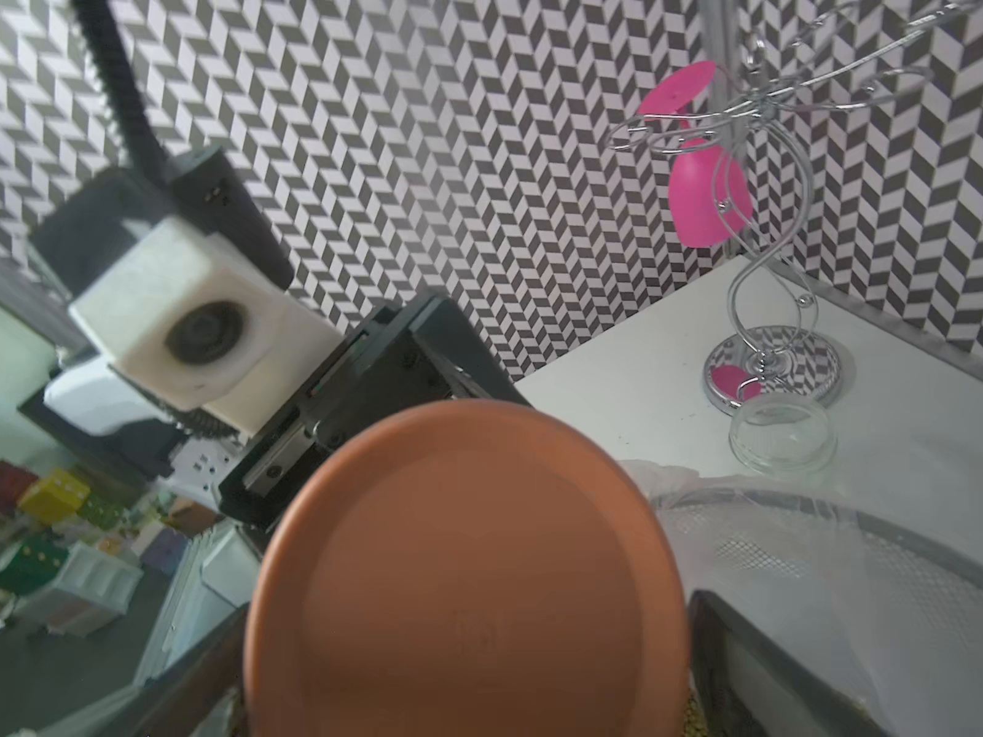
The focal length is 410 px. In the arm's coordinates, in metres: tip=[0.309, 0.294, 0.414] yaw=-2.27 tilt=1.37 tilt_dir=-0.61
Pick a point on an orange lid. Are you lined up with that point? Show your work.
Orange lid: at (466, 574)
Going straight down, the gripper lands at: (464, 621)
Error right in the image ~ 0.008 m
Error up in the image ~ -0.001 m
Image right, in the arm's axes = (cos(yaw), sin(yaw)) = (cos(-2.27), sin(-2.27)) = (-0.644, -0.765)
Image up, in the arm's axes = (-sin(yaw), cos(yaw)) = (0.765, -0.644)
Move = error right * image right + error up * image up = 0.008 * (-0.644, -0.765) + (-0.001) * (0.765, -0.644) = (-0.006, -0.005) m
Goal = tip + move = (0.309, 0.294) + (-0.006, -0.005) = (0.303, 0.289) m
Length of the move = sqrt((-0.006)**2 + (-0.005)**2) = 0.008 m
Lined up (within 0.02 m)? 0.008 < 0.02, so yes
